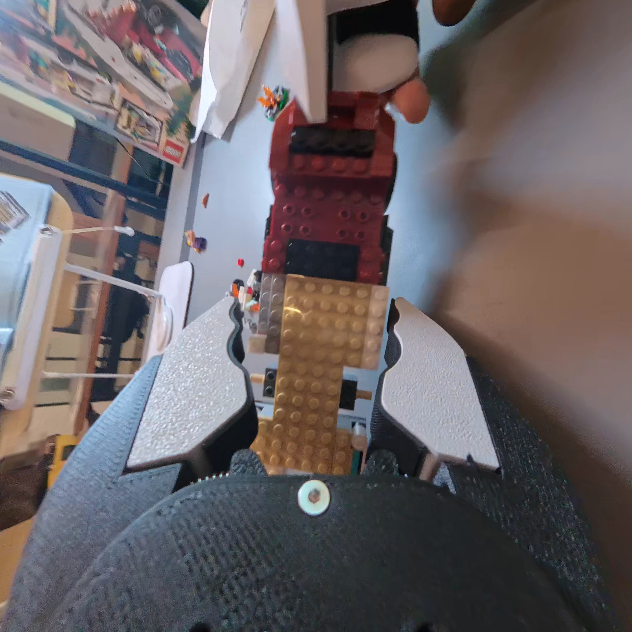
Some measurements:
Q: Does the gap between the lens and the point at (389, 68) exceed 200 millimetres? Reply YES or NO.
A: NO
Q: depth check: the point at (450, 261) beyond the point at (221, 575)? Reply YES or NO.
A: YES
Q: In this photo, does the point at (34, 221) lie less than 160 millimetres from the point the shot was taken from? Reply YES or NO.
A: NO
